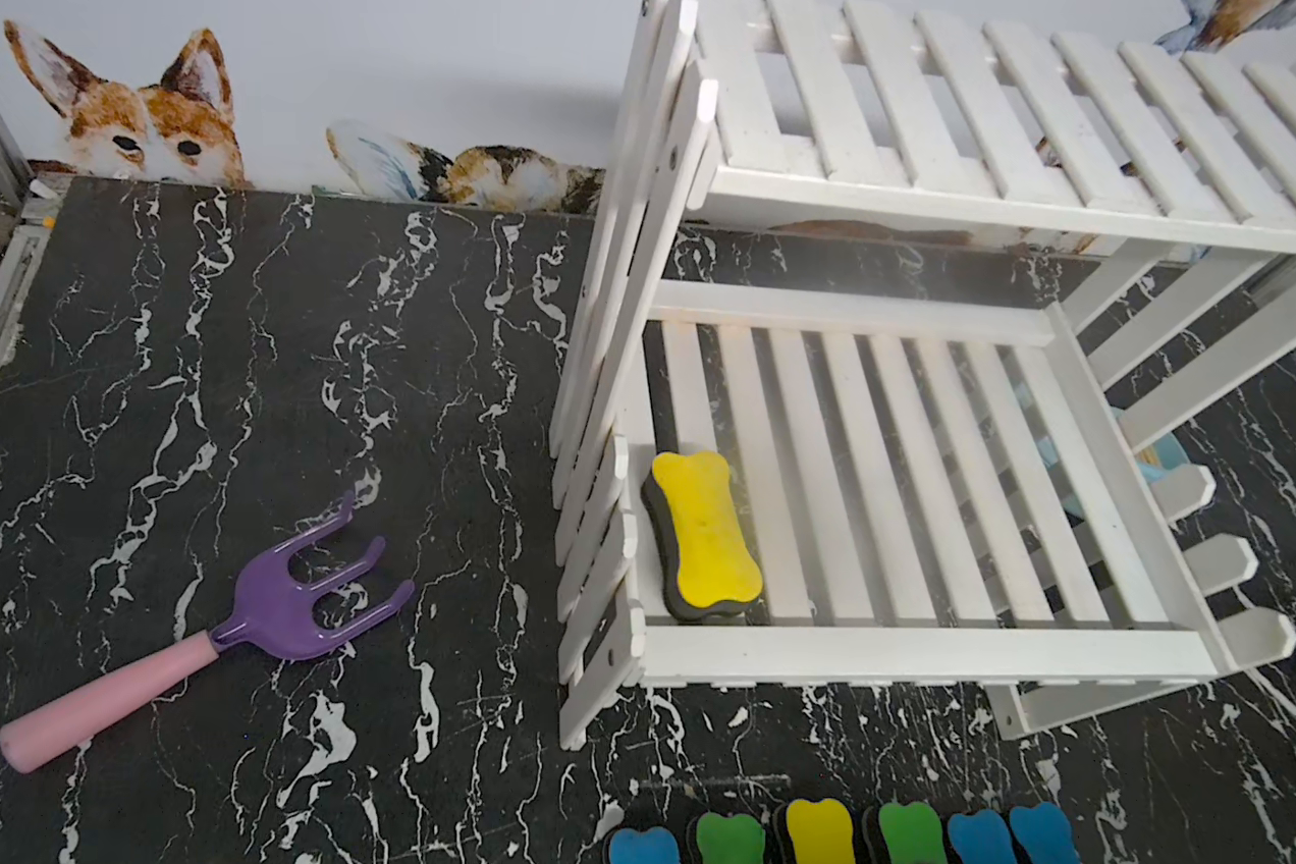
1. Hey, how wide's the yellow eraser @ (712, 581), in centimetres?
Around 3.6 cm, I'd say.
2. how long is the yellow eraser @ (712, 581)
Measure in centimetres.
My estimate is 7.0 cm.
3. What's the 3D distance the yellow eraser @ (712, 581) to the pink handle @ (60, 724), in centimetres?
Around 32.9 cm, point to point.
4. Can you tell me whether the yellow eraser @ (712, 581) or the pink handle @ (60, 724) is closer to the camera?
The yellow eraser is closest.
